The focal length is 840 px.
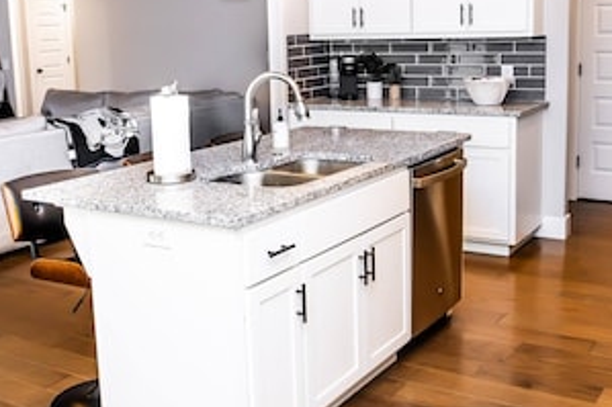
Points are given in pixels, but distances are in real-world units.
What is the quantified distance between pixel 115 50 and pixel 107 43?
0.49 feet

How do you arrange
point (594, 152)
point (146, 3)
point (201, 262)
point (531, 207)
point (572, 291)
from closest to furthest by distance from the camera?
point (201, 262) < point (572, 291) < point (531, 207) < point (594, 152) < point (146, 3)

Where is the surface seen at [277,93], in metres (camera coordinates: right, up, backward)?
(-0.19, 0.72, -5.41)

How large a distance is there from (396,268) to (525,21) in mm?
2211

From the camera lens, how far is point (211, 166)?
307 cm

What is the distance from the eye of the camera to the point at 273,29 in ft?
17.1

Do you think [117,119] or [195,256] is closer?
[195,256]

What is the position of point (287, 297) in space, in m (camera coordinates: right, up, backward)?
(-0.06, -0.29, -2.62)

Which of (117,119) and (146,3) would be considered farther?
(146,3)

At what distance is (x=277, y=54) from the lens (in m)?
5.22

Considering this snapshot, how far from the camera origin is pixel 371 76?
18.3ft

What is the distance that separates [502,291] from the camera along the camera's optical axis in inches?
172

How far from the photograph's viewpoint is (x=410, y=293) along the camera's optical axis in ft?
11.3

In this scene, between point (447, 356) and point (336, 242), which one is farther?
point (447, 356)

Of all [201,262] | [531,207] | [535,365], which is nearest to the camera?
[201,262]

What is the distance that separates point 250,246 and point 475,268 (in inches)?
104

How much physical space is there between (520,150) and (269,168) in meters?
2.17

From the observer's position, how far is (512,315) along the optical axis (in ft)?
13.2

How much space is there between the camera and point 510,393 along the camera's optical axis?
10.6 ft

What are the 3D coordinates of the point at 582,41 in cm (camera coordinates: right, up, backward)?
(201, 118, -608)

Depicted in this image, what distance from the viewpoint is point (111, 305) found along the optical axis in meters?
2.69

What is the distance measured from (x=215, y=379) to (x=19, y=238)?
112 cm

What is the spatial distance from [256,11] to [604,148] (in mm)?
3691
